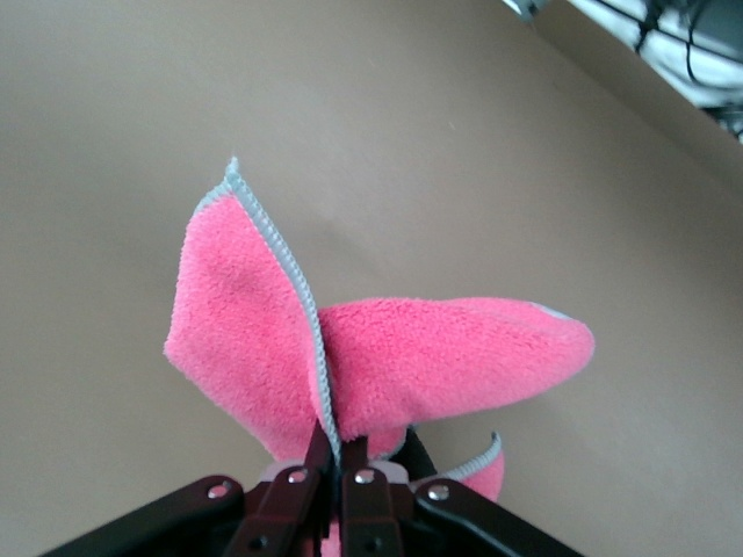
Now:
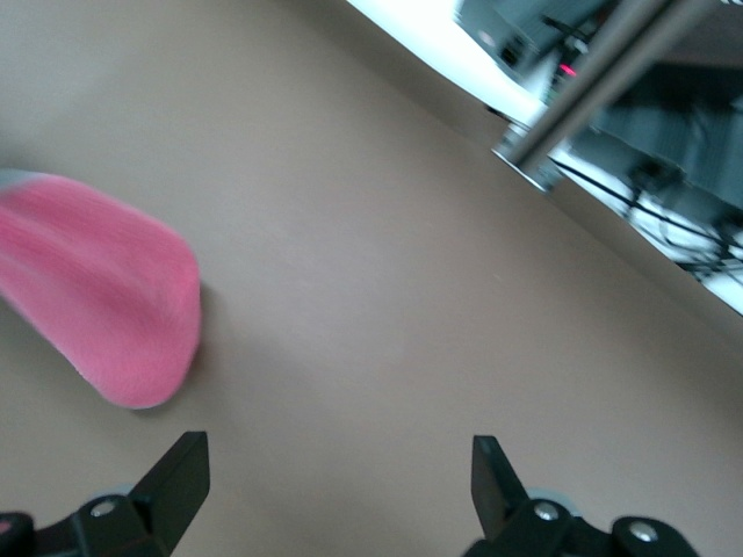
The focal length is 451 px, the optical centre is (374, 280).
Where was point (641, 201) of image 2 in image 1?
[662, 23]
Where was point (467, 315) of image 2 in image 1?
[411, 171]
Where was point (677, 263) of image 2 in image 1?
[702, 109]
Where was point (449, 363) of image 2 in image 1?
[385, 226]
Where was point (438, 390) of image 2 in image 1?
[369, 256]
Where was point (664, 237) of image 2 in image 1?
[690, 74]
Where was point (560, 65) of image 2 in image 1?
out of view
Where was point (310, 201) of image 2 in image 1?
[233, 38]
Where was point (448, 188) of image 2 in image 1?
[400, 17]
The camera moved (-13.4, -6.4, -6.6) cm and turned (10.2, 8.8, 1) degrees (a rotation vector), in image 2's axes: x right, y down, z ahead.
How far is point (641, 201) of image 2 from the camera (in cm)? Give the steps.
Match in image 1: (662, 23)
Lens distortion: small
Corrected for the turn = (662, 23) rotated by (-10.2, -8.8, -1) degrees = (552, 131)
Shift in x = 552 - 641 = -89 px
Pixels from centre = 552 - 374 = 178 px
Depth = (focal length × move right - pixels from centre × move ahead) / shift = (451 × (-13.4) - 178 × (-6.6)) / (-89) = (-6043.4 - (-1174.8)) / (-89) = -4868.6 / (-89) = 54.7 cm
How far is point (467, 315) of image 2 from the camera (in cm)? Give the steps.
Match in image 1: (411, 171)
Lens distortion: small
Corrected for the turn = (411, 171) rotated by (-10.2, -8.8, -1) degrees = (340, 253)
Shift in x = 340 - 467 = -127 px
Pixels from centre = 340 - 374 = -34 px
Depth = (focal length × move right - pixels from centre × move ahead) / shift = (451 × (-13.4) - (-34) × (-6.6)) / (-127) = (-6043.4 - 224.4) / (-127) = -6267.8 / (-127) = 49.4 cm
